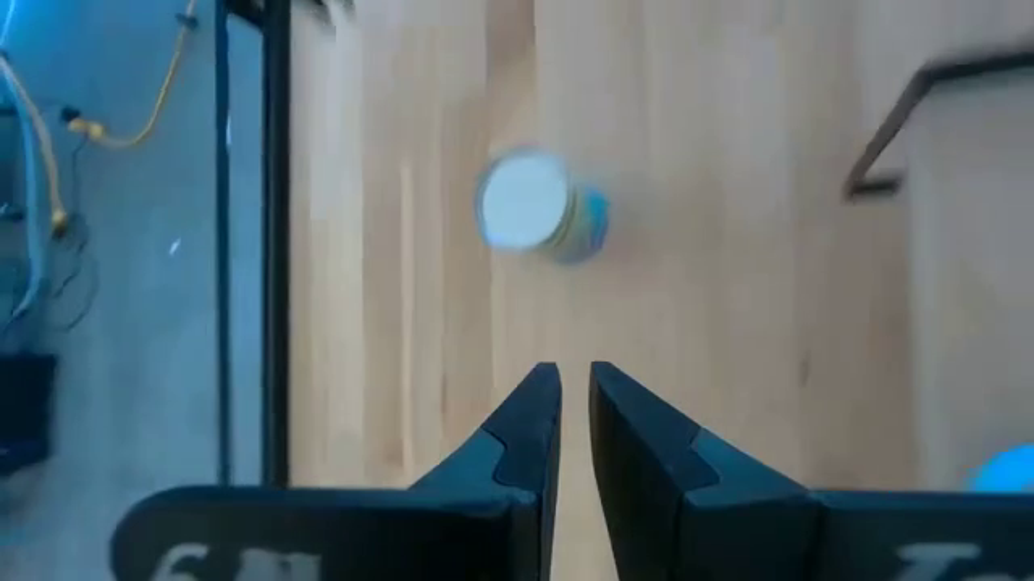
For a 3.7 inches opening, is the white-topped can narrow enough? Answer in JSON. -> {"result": true}
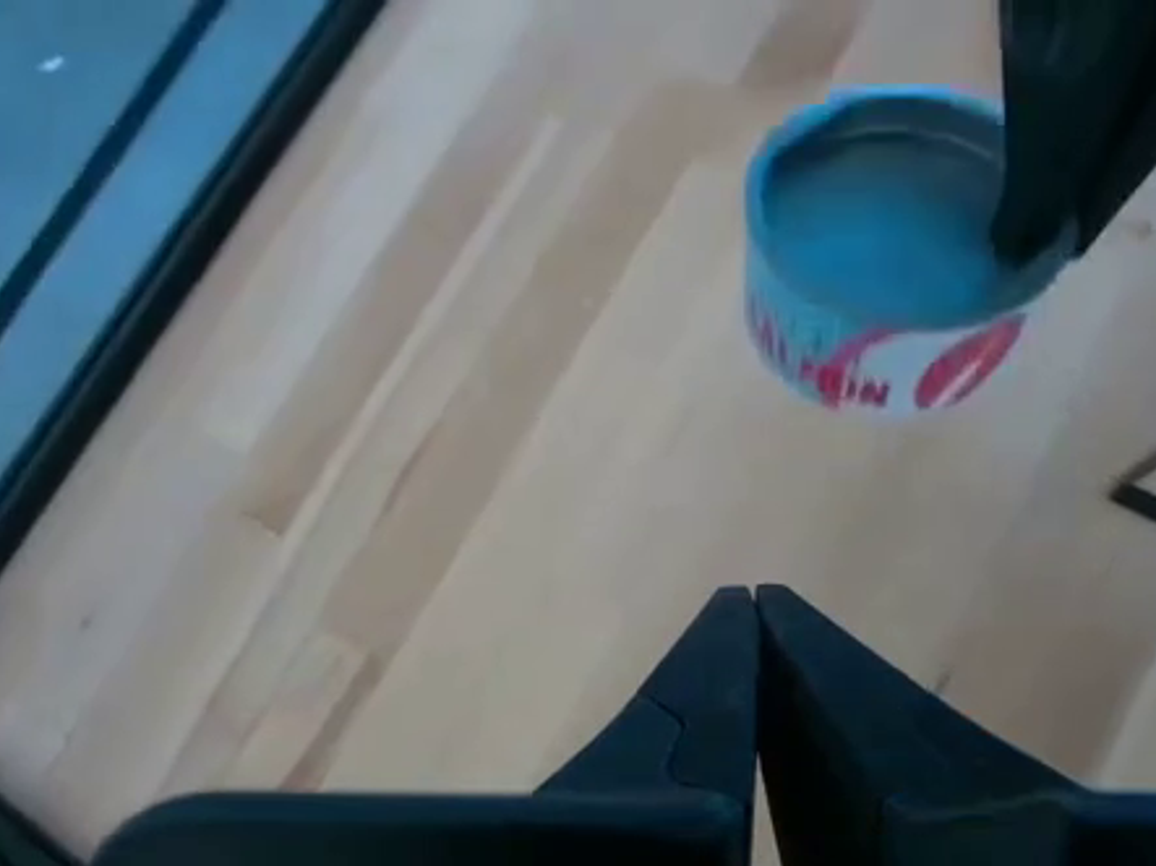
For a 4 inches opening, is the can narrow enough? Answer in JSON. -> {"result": true}
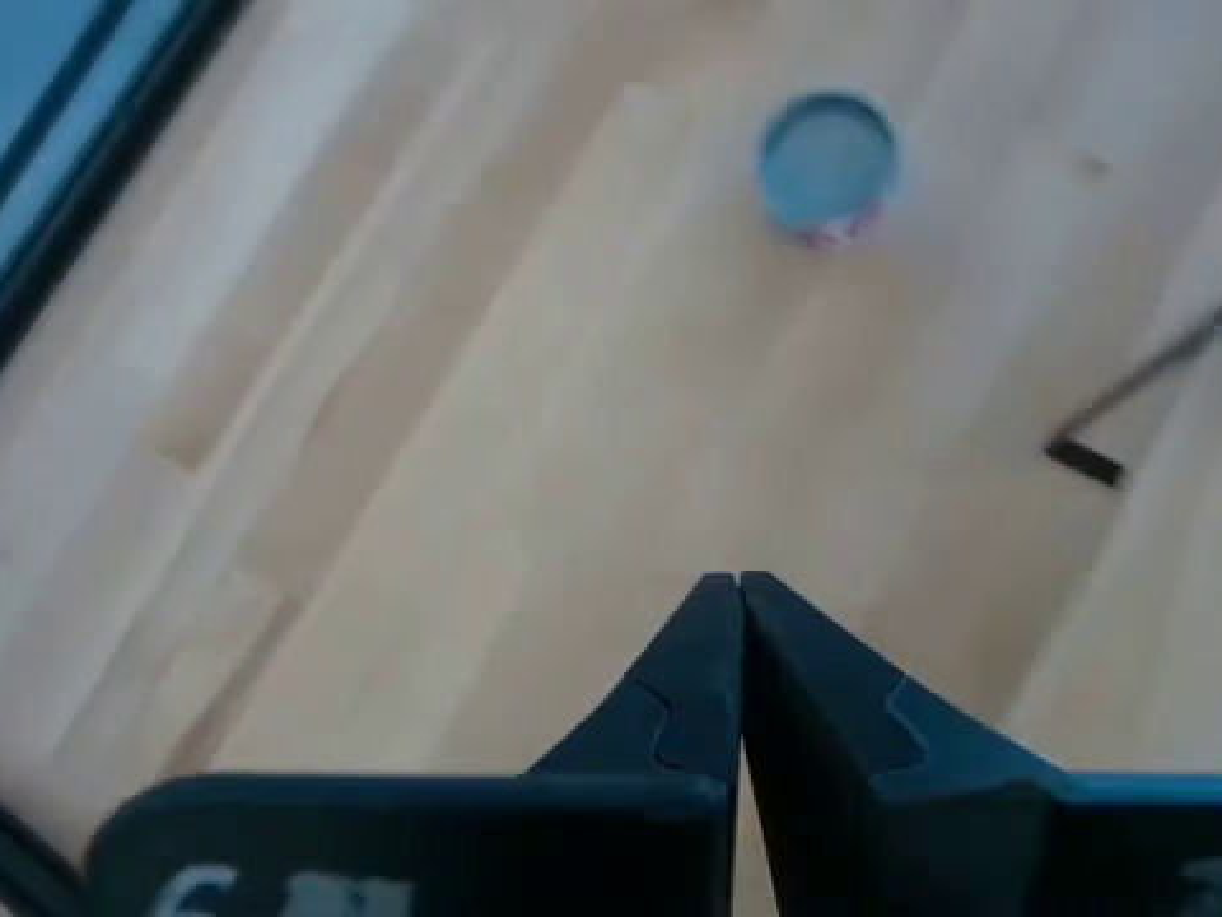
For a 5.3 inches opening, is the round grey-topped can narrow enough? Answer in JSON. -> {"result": true}
